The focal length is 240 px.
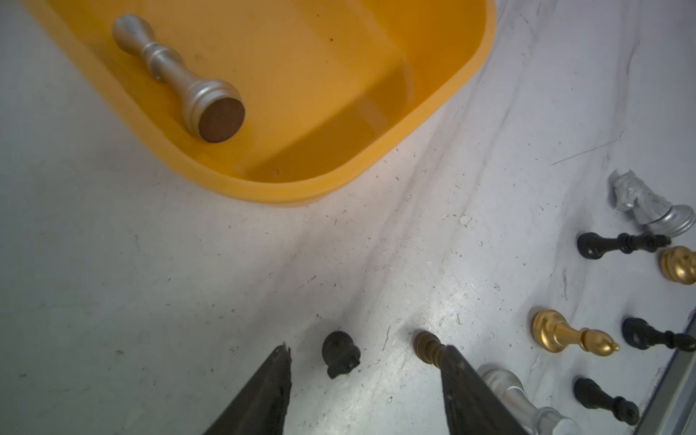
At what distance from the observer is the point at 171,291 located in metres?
0.120

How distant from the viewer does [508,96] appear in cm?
19.3

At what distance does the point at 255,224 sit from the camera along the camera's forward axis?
0.440 feet

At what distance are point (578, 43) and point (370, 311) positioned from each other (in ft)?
0.953

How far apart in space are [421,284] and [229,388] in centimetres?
11.5

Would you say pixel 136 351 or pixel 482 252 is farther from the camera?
pixel 482 252

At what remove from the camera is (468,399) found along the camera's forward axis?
2.64 inches

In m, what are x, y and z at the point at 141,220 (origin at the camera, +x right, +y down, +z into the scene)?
(-0.108, 0.001, 0.122)

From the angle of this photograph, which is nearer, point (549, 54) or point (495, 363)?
point (495, 363)

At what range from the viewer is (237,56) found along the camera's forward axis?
5.57 inches

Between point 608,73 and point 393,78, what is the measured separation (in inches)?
8.71

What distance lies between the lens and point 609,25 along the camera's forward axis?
23.9 cm

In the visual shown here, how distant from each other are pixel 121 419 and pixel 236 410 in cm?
9.4

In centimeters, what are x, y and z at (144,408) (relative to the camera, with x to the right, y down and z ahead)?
(-9.8, 8.2, 11.2)

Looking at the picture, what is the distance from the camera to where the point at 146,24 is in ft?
0.399

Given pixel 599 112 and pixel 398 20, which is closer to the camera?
pixel 398 20

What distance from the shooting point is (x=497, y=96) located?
190mm
